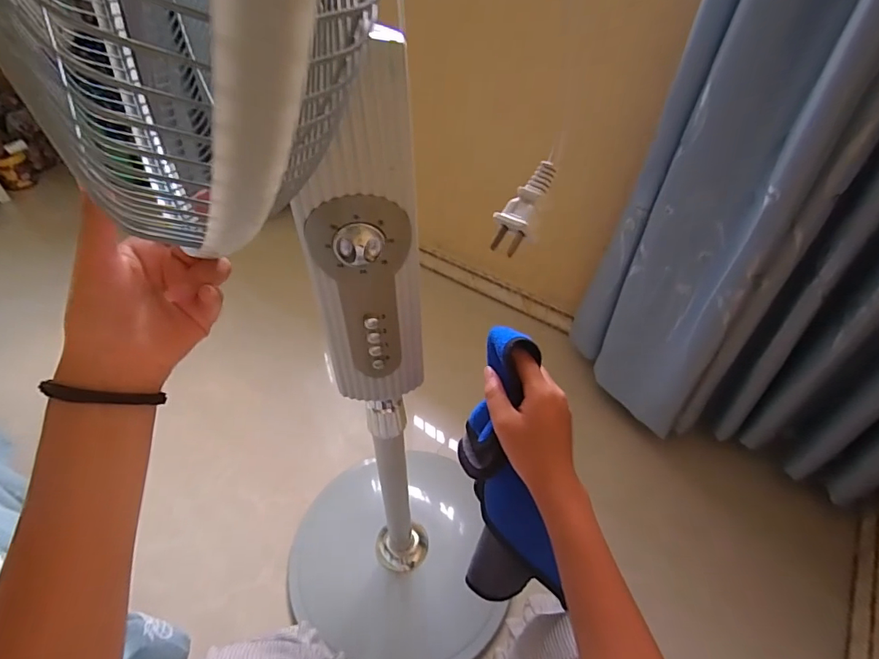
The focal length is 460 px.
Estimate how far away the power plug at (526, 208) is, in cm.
27.0
